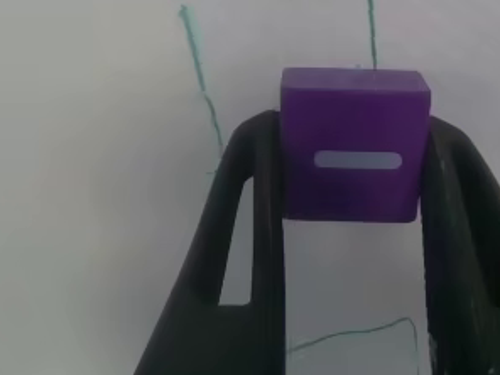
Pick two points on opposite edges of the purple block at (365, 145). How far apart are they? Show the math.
Real size ≈ 2.8 cm
Opposite edges: (283, 143), (425, 147)
Size in the image = √((425 - 283)² + (147 - 143)²) = 142 px
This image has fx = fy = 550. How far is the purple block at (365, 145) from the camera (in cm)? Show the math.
Distance from the camera = focal length · real size / size in the image = 550 · 2.8 / 142 = 10.8 cm
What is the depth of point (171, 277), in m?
0.160
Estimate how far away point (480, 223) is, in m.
0.095
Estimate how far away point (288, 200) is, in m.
0.116
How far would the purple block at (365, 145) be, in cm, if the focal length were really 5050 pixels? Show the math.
Distance from the camera = focal length · real size / size in the image = 5050 · 2.8 / 142 = 99.6 cm
